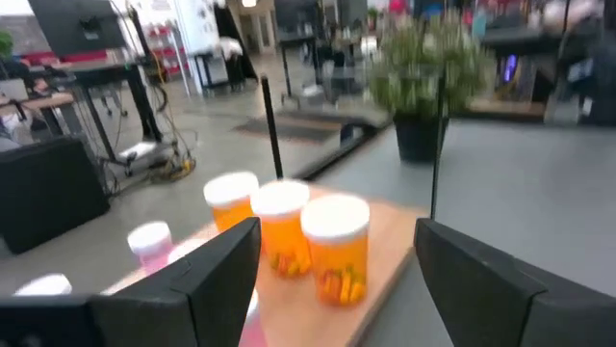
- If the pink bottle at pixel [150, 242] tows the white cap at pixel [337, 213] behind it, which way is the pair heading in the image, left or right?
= left
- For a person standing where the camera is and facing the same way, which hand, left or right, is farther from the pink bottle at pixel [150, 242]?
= right
